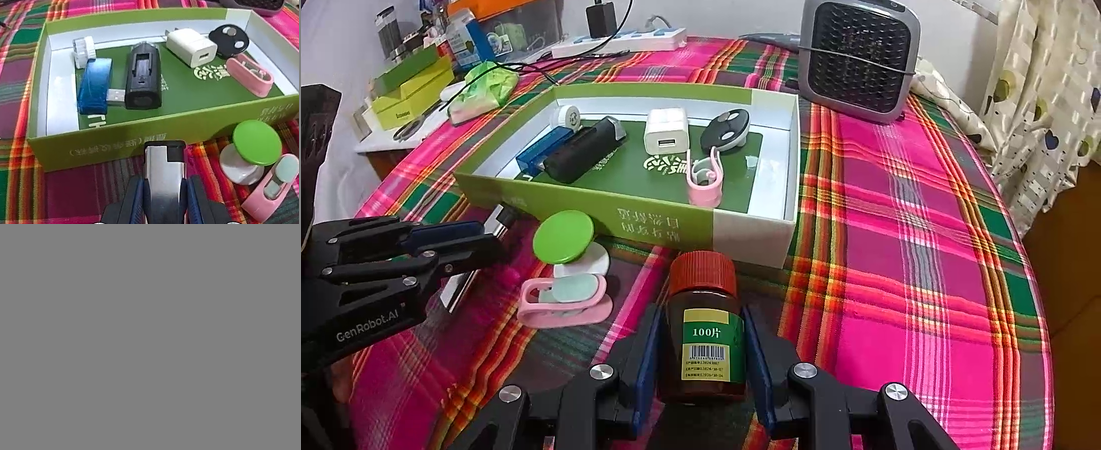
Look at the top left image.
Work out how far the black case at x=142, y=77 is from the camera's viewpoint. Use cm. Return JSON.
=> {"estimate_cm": 17.5}
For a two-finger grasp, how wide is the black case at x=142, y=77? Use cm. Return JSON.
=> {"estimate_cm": 2.5}
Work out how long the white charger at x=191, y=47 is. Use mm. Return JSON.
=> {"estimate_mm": 48}
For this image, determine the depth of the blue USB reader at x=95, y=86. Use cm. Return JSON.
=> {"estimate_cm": 17.1}
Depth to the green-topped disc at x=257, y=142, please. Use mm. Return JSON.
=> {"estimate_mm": 136}
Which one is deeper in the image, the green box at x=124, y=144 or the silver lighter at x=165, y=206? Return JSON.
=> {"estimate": "green box"}
